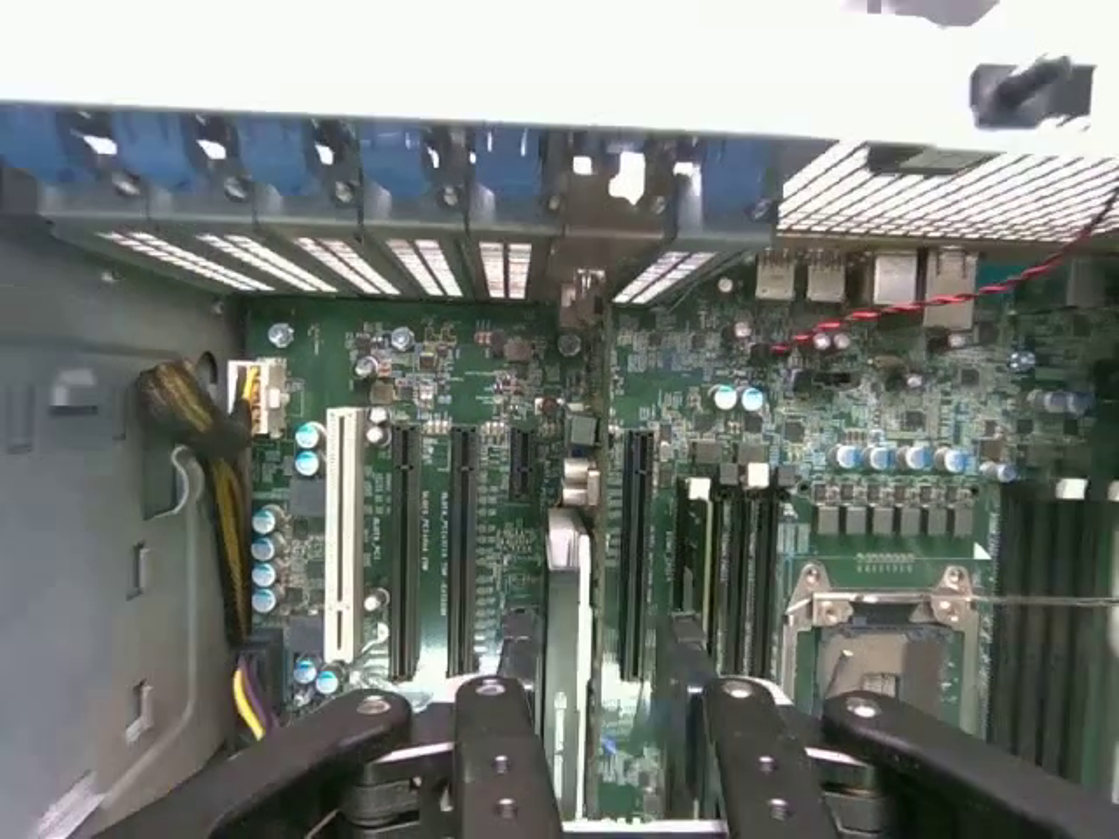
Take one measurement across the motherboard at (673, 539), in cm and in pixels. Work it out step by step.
True size ≈ 27.2 cm
Opposite edges: (255, 560), (1001, 524)
Size in the image = √((1001 − 255)² + (560 − 524)²) = 747 px
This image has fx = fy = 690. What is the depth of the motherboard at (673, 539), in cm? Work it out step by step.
Distance from the camera = focal length × true size ÷ size in the image = 690 × 27.2 ÷ 747 = 25.1 cm
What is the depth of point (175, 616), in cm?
20.4
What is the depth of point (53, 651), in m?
0.149
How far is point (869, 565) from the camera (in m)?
0.254
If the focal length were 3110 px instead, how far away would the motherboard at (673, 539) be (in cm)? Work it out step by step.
Distance from the camera = focal length × true size ÷ size in the image = 3110 × 27.2 ÷ 747 = 113.2 cm
